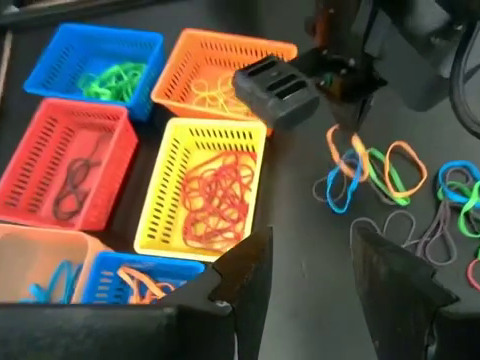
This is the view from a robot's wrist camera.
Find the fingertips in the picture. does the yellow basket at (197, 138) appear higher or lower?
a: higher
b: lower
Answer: a
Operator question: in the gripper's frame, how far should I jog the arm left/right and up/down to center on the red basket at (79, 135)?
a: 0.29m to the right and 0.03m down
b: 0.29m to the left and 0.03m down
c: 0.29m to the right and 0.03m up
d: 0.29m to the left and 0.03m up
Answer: b
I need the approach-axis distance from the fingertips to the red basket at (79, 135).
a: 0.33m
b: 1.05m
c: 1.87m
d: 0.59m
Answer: a
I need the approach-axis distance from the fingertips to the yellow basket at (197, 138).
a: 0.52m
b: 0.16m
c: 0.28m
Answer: c
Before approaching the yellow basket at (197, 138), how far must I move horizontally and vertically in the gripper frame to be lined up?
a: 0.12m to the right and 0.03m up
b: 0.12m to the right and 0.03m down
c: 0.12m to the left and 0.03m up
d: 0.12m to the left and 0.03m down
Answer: d
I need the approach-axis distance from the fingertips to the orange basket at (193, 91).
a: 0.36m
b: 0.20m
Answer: a
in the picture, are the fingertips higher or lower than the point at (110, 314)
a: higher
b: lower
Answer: a
